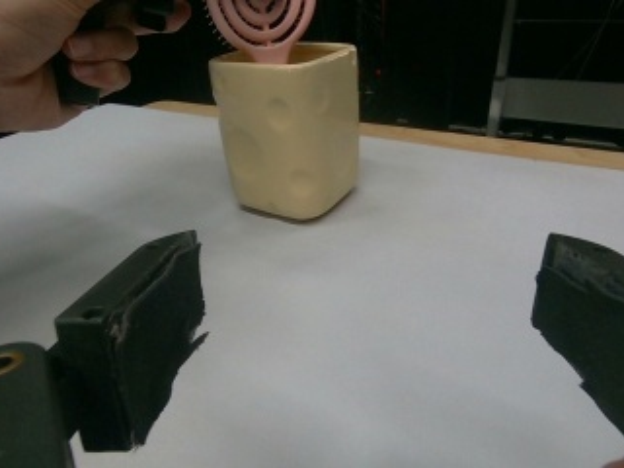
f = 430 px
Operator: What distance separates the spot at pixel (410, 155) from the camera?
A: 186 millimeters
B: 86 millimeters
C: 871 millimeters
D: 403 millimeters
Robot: D
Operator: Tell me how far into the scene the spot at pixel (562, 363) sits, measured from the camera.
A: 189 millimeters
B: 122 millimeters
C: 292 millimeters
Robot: A
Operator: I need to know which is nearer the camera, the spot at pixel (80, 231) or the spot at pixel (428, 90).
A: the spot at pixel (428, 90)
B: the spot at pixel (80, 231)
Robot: B
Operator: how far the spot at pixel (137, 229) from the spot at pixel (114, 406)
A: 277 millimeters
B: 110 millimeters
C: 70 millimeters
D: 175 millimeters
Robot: A
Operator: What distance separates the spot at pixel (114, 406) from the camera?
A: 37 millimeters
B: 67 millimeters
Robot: B
